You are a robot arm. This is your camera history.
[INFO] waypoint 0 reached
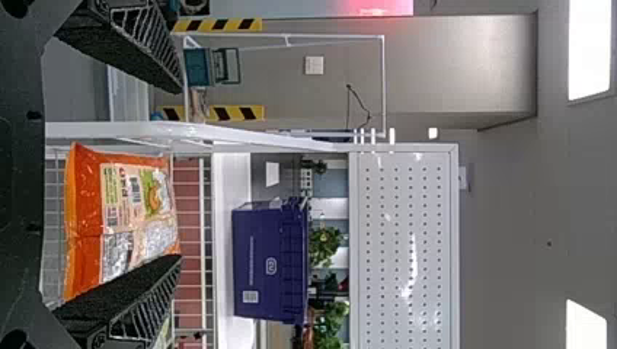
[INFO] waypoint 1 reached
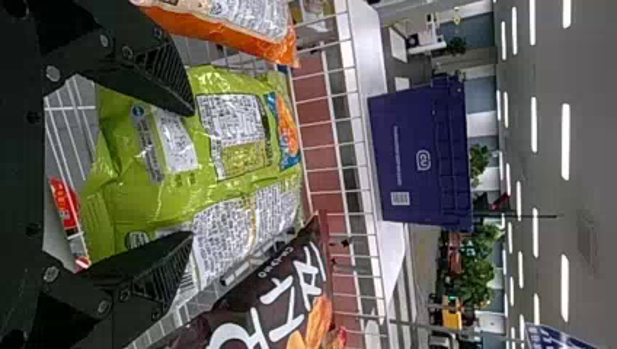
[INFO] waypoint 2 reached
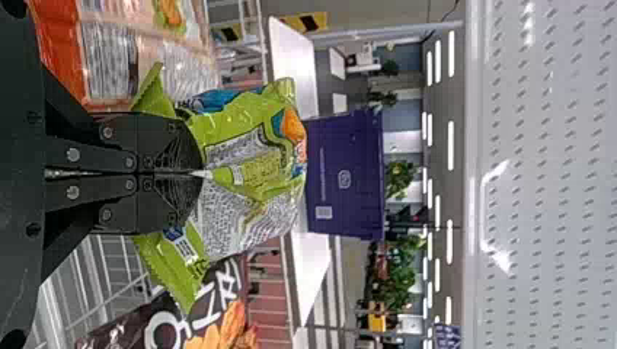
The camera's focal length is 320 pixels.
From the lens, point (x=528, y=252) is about 0.39 m away.
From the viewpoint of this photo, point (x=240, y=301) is 0.42 m away.
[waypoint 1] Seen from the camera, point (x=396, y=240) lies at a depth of 1.46 m.
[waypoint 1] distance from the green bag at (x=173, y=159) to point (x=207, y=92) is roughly 0.06 m
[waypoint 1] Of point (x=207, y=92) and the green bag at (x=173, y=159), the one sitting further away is point (x=207, y=92).
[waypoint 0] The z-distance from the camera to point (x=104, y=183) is 0.35 m.
